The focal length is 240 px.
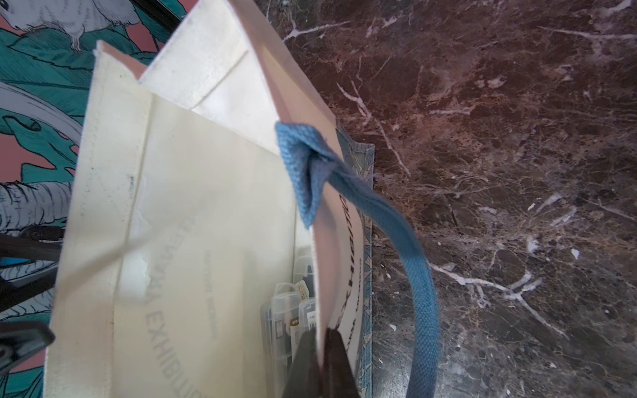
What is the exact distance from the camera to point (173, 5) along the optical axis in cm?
55.6

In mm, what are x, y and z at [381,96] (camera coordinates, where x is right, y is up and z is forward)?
(84, 127, 319)

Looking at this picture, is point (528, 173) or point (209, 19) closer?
point (209, 19)

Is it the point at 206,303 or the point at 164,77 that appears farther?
the point at 206,303

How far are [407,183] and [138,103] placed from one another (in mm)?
268

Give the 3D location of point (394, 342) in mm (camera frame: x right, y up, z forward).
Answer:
(88, -155, 266)

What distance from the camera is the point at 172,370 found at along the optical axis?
0.181 m

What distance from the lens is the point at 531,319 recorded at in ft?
0.718

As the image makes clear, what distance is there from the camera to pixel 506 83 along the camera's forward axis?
0.258 metres

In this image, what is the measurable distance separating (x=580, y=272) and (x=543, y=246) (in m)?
0.032

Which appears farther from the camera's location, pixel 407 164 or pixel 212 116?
pixel 407 164

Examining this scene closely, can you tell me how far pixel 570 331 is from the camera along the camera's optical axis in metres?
0.206

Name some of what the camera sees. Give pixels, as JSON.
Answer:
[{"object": "blue strap handle", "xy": [403, 238]}]

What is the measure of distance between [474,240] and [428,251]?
0.047 meters

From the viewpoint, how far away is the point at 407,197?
0.285 meters

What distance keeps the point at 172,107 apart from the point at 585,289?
0.374 metres

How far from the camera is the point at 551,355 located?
0.209m

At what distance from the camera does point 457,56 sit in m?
0.285
